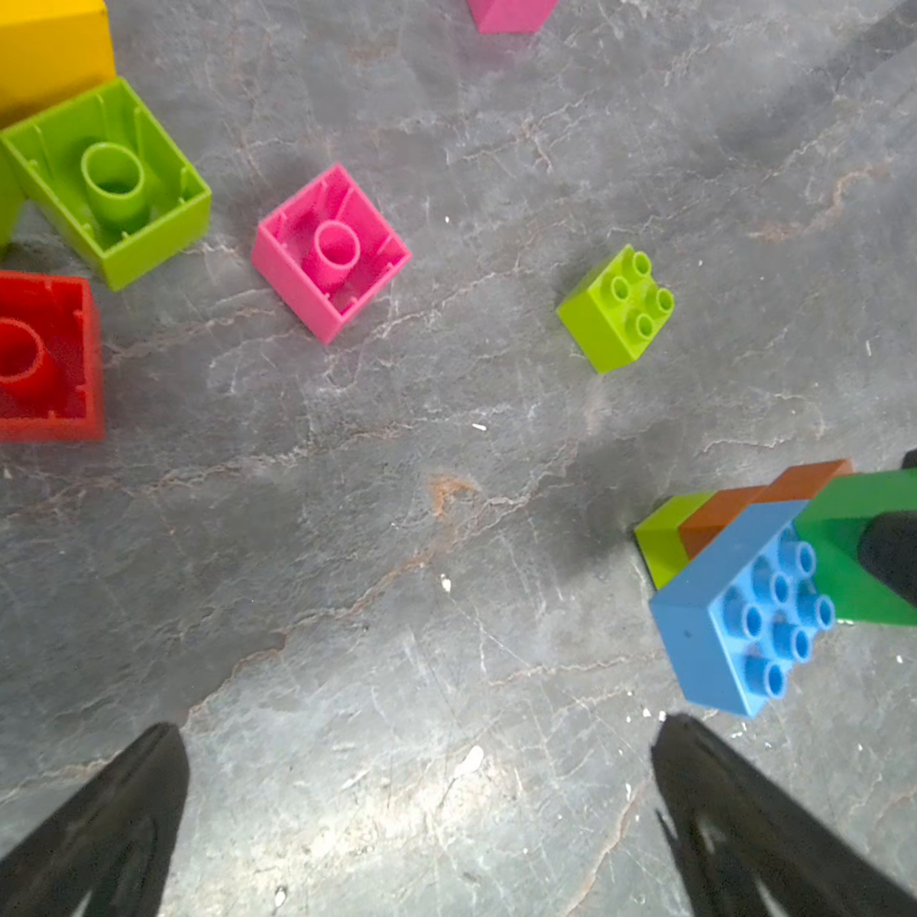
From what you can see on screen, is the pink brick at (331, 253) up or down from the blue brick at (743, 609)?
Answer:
up
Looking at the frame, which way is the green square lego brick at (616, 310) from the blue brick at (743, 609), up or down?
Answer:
up
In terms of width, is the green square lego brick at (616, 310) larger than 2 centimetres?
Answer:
yep
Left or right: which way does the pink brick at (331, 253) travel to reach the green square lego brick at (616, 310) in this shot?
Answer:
right
